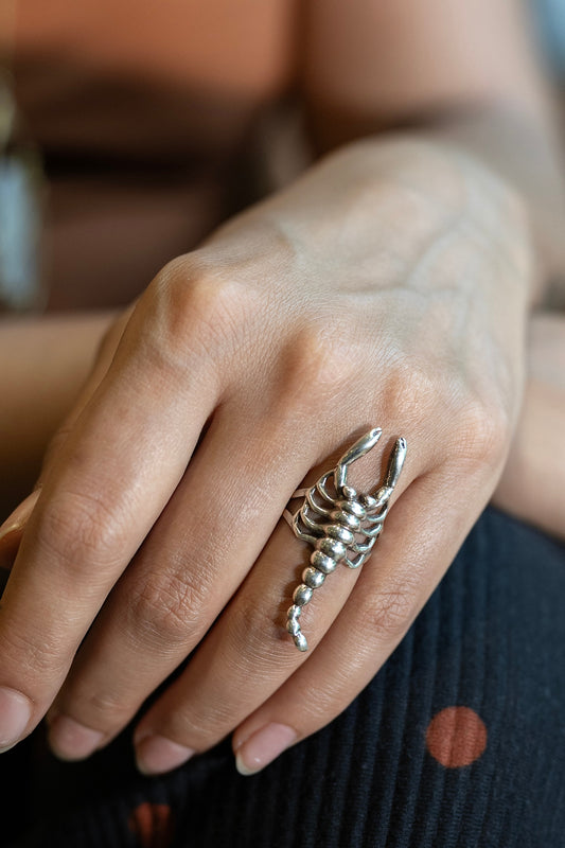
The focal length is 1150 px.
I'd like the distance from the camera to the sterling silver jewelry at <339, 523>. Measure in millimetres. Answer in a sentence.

Looking through the camera, the sterling silver jewelry at <339, 523> is about 212 millimetres away.

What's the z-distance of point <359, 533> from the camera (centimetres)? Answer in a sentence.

From where the picture was taken, point <359, 533> is about 22 centimetres away.

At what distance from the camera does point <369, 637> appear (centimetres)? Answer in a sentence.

From the lens, point <369, 637> is about 22 centimetres away.

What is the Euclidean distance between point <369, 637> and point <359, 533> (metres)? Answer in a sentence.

As the crow flies, point <369, 637> to point <359, 533> is 0.02 metres.

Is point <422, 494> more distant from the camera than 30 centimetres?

No.

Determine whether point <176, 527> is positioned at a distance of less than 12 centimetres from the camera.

No.

